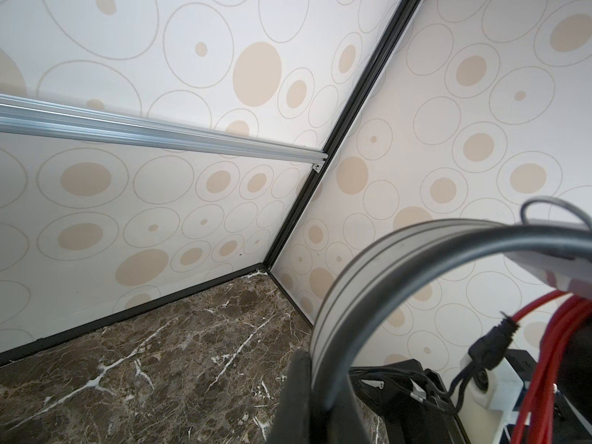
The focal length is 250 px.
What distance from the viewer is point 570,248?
6.3 centimetres

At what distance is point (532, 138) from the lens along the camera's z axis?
18.32 inches

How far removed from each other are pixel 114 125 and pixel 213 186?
0.772 ft

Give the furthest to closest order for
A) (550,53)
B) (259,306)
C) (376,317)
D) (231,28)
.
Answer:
1. (259,306)
2. (550,53)
3. (231,28)
4. (376,317)

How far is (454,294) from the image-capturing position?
1.933 feet

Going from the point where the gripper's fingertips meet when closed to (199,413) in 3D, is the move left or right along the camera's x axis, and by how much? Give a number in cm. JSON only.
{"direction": "left", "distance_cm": 3.3}

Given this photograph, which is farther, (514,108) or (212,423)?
(514,108)

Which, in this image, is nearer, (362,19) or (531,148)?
(531,148)

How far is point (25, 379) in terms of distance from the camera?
45.3cm

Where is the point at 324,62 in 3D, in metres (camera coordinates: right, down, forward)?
(0.065, -0.328, 0.543)

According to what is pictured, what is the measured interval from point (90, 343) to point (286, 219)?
0.560 meters

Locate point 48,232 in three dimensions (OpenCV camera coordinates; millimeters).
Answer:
(-378, 16, 415)

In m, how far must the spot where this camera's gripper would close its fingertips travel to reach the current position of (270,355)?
0.643

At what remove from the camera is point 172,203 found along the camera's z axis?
0.530 m

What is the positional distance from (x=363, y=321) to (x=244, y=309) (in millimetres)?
727

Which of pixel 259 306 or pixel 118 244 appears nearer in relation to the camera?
pixel 118 244

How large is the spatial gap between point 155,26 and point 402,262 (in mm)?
413

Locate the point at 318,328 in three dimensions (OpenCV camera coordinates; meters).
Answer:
(0.008, 0.034, 0.084)

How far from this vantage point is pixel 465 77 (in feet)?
1.728

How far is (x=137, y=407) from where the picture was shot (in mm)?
483

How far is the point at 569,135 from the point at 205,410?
687 mm

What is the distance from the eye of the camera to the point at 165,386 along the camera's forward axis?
1.719 ft

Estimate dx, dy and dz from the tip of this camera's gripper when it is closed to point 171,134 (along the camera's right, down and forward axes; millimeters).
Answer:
(-197, -176, 306)

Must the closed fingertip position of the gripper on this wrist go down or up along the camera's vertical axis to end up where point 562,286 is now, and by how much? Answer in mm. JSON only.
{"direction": "up", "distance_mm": 29}

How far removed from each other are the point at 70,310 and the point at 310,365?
65.2cm

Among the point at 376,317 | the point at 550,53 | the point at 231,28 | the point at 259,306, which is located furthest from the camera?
the point at 259,306

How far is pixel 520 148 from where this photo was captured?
1.570ft
